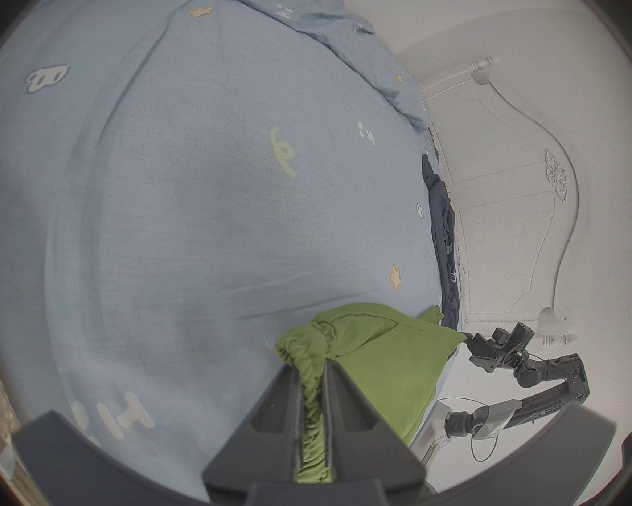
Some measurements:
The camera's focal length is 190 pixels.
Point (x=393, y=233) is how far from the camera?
around 28.5 centimeters
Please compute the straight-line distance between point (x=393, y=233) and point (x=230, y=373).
around 27.8 centimeters
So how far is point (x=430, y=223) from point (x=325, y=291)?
around 44.8 centimeters
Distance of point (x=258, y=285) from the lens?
around 12.7 centimeters
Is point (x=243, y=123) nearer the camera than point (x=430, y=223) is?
yes
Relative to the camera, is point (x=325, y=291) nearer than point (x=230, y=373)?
no
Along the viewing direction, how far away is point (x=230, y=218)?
around 12.0 centimeters
